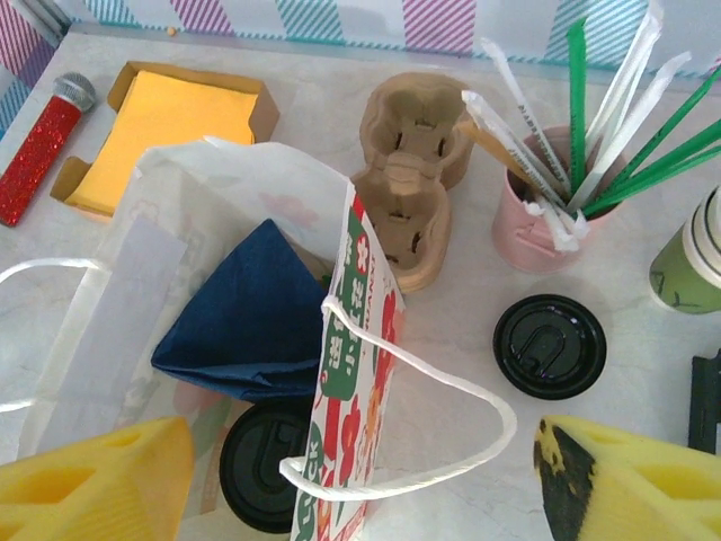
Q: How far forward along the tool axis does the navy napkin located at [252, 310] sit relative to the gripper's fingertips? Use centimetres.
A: 19.9 centimetres
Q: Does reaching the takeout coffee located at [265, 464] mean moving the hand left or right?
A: Left
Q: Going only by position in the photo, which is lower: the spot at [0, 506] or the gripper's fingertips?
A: The spot at [0, 506]
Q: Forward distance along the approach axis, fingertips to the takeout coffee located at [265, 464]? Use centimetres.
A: 14.6 centimetres
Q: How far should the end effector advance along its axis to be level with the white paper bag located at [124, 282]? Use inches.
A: 5.4 inches
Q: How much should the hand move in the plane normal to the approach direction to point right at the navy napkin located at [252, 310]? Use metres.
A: 0.074 metres to the left, 0.089 metres down
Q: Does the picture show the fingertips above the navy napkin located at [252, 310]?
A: No
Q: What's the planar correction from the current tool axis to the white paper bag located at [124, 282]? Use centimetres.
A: 12.3 centimetres to the left, 3.5 centimetres down
